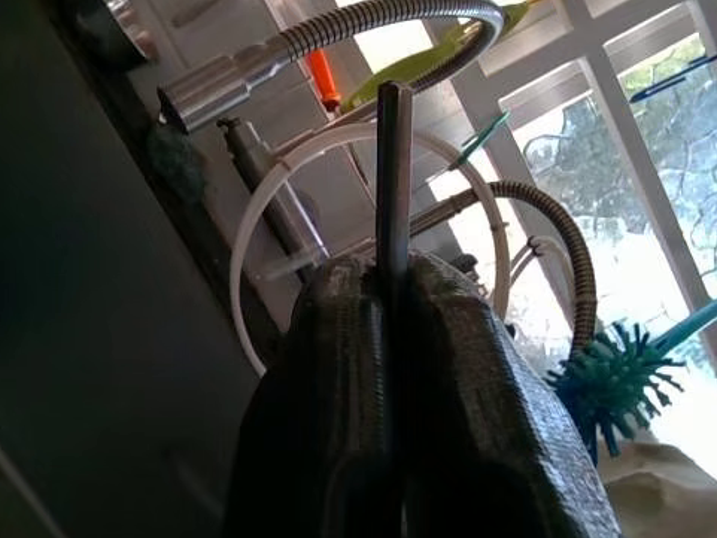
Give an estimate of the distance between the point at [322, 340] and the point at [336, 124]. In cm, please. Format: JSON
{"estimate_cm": 38.9}
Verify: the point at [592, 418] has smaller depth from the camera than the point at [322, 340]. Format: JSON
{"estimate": false}
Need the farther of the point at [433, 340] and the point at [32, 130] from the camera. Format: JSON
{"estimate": "point at [32, 130]"}
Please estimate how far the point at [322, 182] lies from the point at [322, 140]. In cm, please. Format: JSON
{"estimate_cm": 6.4}
